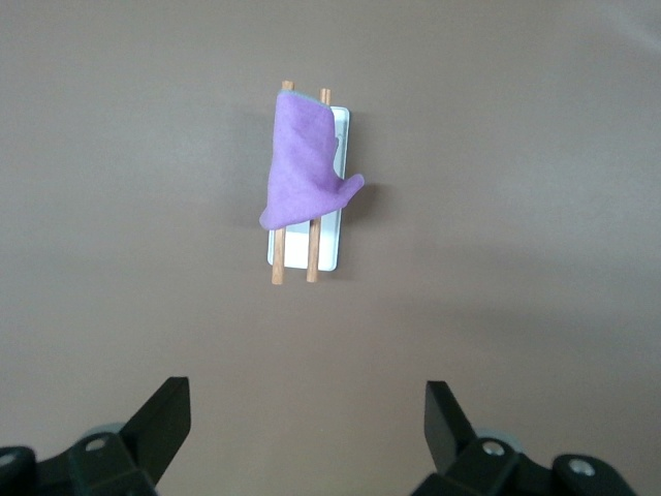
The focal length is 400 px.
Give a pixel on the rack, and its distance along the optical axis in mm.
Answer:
[314, 248], 512 mm

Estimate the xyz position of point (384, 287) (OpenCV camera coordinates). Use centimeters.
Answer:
(7.8, 5.4, 61.4)

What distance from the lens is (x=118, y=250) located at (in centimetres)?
63.6

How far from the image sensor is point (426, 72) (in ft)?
1.870

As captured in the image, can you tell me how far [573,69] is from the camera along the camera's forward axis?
1.822ft

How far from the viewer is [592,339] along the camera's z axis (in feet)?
1.971

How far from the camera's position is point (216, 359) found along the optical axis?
648 millimetres

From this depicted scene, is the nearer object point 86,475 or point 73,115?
point 86,475

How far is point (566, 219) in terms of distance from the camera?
1.909ft

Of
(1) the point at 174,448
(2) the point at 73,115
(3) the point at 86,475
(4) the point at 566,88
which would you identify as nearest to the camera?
(3) the point at 86,475

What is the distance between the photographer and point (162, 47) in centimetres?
59.1

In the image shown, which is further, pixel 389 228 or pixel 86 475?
pixel 389 228

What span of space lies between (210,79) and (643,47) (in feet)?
2.005

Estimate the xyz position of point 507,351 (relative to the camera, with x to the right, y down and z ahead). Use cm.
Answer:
(26.7, 15.3, 61.3)

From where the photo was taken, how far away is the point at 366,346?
0.628m

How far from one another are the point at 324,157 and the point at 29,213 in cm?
51.0

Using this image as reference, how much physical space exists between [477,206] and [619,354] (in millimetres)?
314

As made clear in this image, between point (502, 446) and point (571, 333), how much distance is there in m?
0.590
